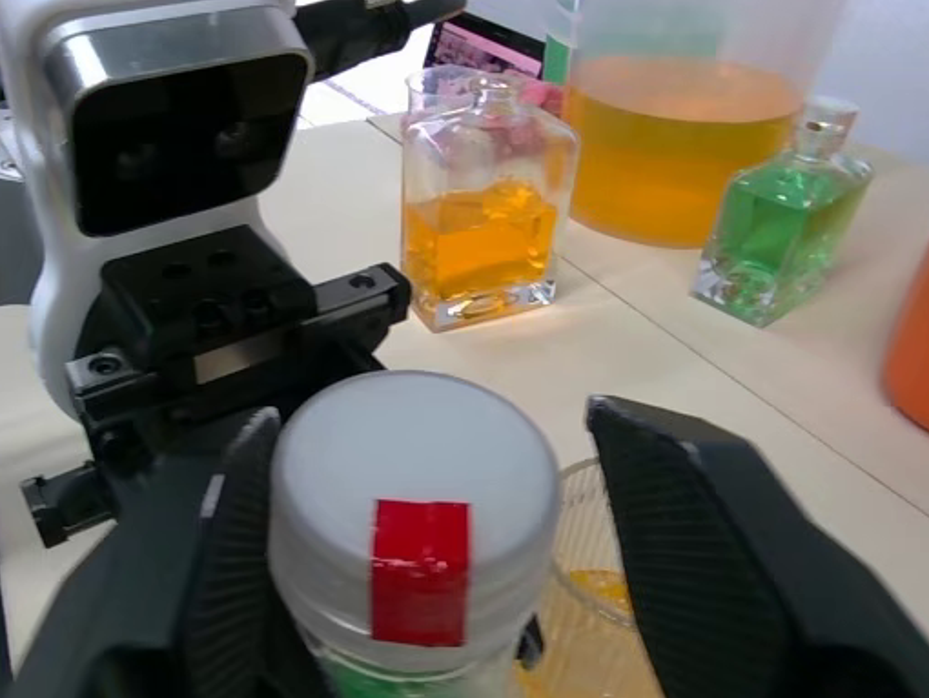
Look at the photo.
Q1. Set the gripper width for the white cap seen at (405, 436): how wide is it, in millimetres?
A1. 34

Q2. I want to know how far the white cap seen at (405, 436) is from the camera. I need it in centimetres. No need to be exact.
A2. 9

